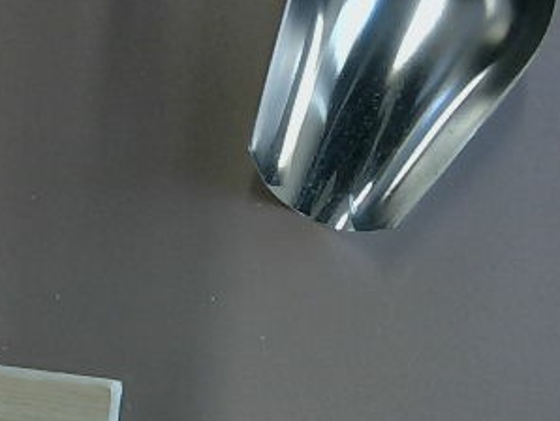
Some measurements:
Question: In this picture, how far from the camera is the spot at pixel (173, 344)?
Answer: about 37.1 centimeters

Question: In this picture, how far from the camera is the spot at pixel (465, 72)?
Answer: about 34.5 centimeters

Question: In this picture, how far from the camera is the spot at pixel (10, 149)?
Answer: about 37.6 centimeters

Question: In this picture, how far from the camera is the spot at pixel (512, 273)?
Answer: about 37.1 centimeters

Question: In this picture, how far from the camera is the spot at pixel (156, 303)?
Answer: about 37.2 centimeters

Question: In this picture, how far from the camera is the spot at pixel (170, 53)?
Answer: about 37.8 centimeters

